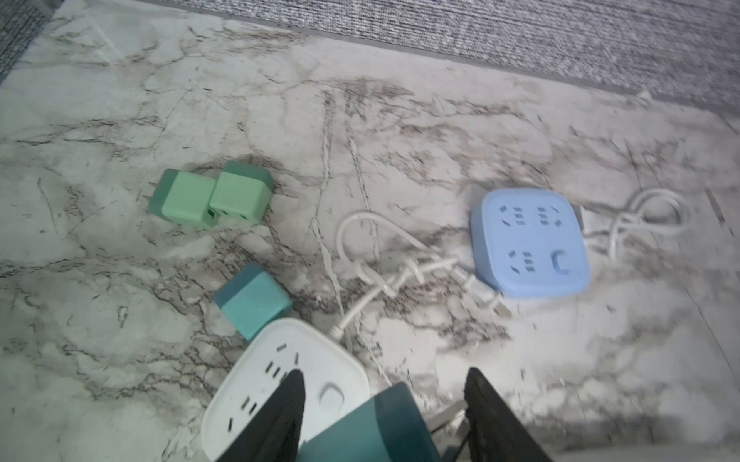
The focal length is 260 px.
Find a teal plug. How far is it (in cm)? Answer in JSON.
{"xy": [253, 299], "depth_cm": 19.9}
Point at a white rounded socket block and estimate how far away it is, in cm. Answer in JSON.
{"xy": [289, 345], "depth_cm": 18.5}
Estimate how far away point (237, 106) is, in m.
0.28
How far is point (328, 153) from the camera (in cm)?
27.0
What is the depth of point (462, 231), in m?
0.26
